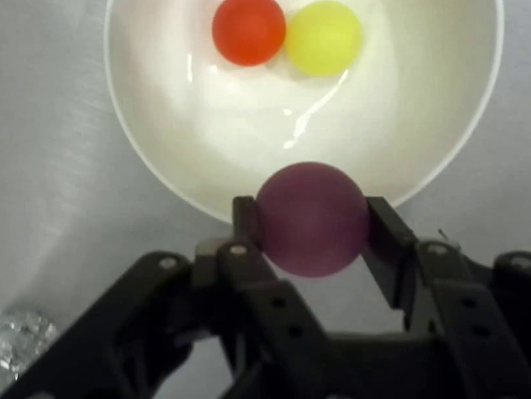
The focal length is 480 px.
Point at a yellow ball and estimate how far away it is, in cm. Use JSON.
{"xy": [323, 38], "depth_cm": 23.7}
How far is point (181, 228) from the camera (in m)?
0.330
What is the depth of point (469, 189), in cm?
29.9
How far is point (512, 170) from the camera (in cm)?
29.2
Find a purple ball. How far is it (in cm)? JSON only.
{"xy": [311, 220], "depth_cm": 14.5}
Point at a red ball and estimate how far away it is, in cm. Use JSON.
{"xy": [249, 28], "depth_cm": 24.0}
